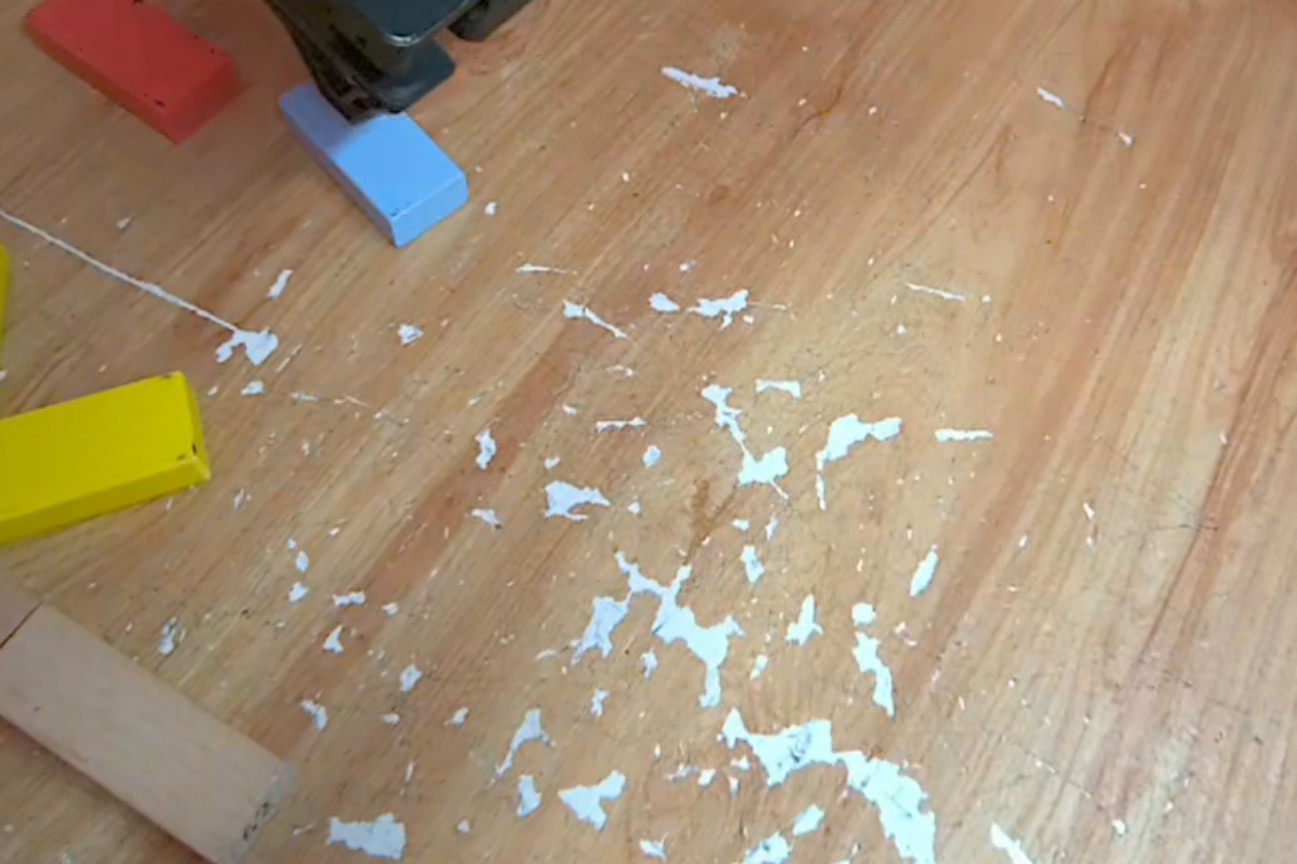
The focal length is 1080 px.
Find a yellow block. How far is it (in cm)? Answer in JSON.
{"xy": [101, 452], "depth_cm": 29.3}
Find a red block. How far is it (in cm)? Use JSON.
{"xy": [101, 26], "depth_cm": 35.7}
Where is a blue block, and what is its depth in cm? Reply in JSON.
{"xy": [380, 153], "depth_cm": 34.9}
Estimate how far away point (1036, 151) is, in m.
0.417
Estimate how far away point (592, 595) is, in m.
0.310
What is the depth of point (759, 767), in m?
0.297
